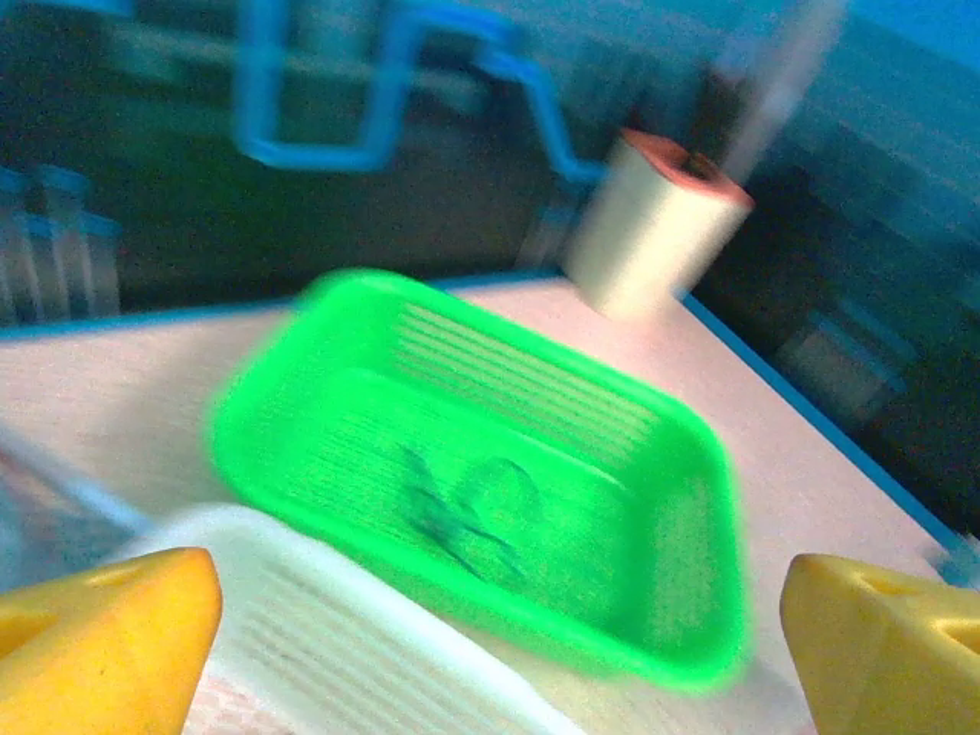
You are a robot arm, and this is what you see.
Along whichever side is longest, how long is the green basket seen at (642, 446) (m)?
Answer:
I'd say 0.373 meters.
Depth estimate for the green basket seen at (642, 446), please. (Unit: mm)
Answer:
Roughly 553 millimeters.
